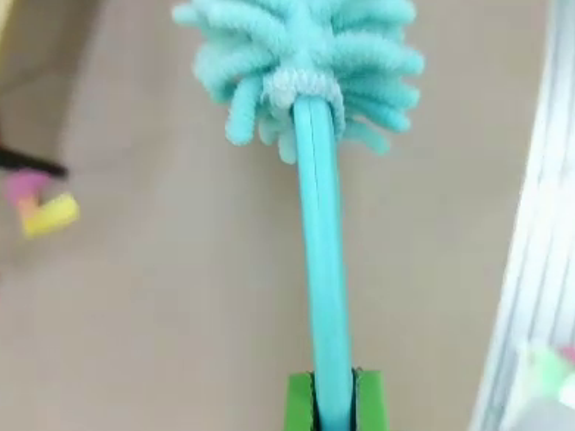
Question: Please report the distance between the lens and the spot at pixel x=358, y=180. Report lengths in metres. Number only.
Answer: 0.440

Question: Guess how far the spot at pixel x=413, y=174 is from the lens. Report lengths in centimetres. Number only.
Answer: 44.0

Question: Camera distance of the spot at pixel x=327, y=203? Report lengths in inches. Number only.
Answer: 5.0

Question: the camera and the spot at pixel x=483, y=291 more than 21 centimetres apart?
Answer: yes

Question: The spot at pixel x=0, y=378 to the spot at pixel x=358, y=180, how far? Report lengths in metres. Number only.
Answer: 0.374

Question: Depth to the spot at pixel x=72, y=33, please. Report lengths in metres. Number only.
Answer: 0.450

